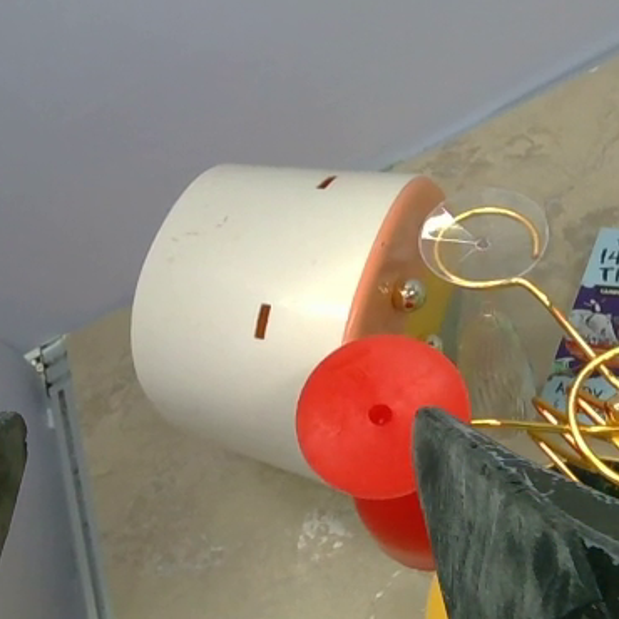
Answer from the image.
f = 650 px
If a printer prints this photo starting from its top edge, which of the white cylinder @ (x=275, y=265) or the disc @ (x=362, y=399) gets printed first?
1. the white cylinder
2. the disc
1

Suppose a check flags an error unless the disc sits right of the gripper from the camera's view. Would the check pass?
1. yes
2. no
1

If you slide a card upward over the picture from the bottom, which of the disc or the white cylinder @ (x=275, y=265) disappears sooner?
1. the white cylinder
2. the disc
2

